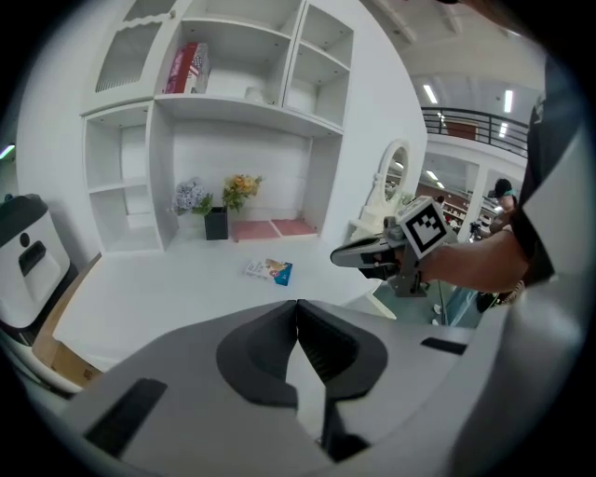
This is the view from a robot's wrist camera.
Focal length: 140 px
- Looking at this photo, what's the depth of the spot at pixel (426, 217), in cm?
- 15.2 cm
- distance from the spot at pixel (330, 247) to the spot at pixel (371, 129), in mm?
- 967 mm
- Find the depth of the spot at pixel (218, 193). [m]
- 0.622 m
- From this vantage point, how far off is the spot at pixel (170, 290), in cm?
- 28.7 cm
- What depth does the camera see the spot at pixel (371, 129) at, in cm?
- 83.6 cm
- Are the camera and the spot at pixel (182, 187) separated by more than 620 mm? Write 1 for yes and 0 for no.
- 0
